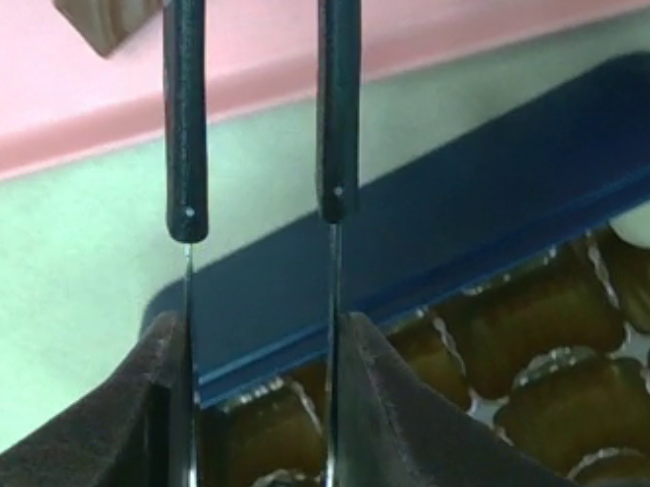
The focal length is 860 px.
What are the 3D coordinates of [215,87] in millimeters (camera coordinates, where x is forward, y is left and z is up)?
(225, 30, 41)

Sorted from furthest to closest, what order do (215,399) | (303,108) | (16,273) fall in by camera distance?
(16,273), (303,108), (215,399)

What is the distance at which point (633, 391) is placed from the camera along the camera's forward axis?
0.799 feet

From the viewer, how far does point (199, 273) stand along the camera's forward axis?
26.1 centimetres

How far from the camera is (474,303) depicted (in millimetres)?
240

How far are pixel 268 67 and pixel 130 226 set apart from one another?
66mm

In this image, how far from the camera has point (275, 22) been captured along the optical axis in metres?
0.220

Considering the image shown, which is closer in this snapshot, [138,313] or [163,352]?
[163,352]

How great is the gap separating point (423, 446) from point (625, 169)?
0.130 metres

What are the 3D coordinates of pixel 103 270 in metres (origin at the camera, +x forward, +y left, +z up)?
(0.260, 0.069, -0.008)

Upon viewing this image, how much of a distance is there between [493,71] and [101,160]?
112mm

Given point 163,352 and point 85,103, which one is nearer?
point 163,352

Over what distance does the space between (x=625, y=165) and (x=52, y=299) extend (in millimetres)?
172

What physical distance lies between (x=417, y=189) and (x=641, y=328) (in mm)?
67

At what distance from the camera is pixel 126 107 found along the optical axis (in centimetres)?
22.7

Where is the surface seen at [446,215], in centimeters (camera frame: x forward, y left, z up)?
(21.9, -3.0, 0.7)

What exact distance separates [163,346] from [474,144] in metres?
0.141

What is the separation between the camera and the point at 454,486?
75mm

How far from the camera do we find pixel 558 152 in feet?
0.705

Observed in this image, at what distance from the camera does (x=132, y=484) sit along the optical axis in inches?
3.01

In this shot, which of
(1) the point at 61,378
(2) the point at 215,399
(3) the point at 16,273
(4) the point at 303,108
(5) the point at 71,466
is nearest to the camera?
(5) the point at 71,466

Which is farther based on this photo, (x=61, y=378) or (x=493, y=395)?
(x=61, y=378)

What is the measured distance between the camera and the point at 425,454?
0.279 feet
